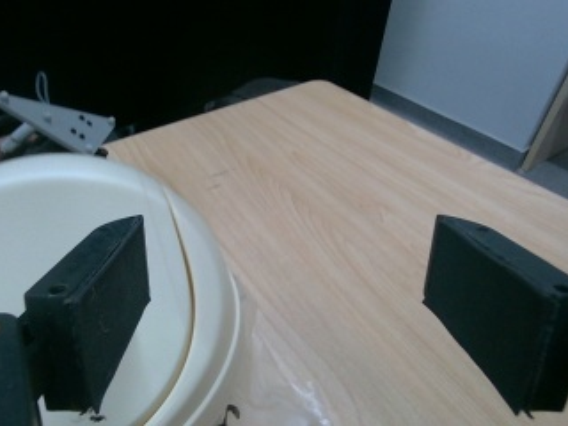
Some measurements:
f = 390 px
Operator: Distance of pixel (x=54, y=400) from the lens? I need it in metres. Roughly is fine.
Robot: Looks like 0.06 metres.
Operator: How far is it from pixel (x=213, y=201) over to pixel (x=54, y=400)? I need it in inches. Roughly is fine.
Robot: About 14 inches.
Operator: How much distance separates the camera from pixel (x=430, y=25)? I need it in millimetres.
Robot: It's about 1504 millimetres away.
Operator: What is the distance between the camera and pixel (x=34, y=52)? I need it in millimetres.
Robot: Maybe 870 millimetres.
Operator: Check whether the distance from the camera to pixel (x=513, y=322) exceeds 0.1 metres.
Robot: No.
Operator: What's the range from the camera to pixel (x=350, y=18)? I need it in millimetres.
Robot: Close to 1429 millimetres.
